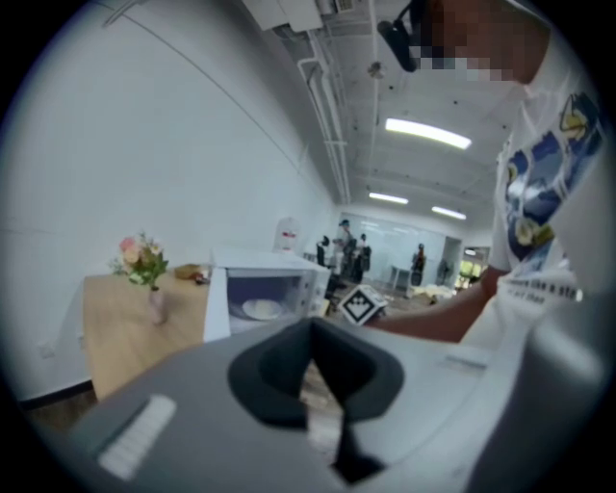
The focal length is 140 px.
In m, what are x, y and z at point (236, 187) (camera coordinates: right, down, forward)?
(-0.645, -0.528, 1.167)

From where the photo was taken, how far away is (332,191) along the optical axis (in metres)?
4.475

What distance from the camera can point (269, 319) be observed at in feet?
1.614

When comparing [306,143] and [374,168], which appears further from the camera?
[374,168]

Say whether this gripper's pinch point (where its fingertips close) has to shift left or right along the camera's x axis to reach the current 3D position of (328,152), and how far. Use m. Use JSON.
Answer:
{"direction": "right", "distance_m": 0.360}

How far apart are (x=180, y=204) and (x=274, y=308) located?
88.7 centimetres

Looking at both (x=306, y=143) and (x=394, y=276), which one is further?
(x=394, y=276)

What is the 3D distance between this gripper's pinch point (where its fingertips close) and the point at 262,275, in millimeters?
368

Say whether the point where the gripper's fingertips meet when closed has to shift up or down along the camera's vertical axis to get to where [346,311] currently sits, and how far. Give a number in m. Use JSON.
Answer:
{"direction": "down", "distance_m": 0.083}

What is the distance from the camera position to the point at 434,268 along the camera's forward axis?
13.611 ft

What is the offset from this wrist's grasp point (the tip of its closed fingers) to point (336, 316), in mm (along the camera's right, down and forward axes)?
(413, 1012, 1951)

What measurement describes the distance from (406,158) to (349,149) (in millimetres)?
1512

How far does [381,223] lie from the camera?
15.948ft

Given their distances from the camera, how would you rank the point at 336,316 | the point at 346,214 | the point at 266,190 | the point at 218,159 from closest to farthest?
the point at 218,159
the point at 266,190
the point at 336,316
the point at 346,214

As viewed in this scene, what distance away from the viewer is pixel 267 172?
1.506 m

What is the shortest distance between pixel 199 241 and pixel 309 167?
7.576ft

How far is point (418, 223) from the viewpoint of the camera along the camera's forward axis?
4.426m

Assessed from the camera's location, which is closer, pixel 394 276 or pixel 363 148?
pixel 363 148

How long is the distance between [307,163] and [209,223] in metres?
2.100

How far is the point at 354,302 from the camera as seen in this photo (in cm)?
28.3

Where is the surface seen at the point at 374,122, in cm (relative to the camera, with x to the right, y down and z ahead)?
(95.5, -178.7, 161.2)

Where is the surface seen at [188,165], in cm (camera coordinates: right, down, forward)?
(-78.3, -52.9, 70.9)

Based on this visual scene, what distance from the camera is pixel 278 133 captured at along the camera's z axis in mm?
1487

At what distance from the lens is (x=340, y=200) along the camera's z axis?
5.359m

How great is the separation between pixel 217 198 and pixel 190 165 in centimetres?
33.2

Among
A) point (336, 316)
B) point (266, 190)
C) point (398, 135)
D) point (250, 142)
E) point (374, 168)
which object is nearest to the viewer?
point (250, 142)

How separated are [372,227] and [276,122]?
452.7 cm
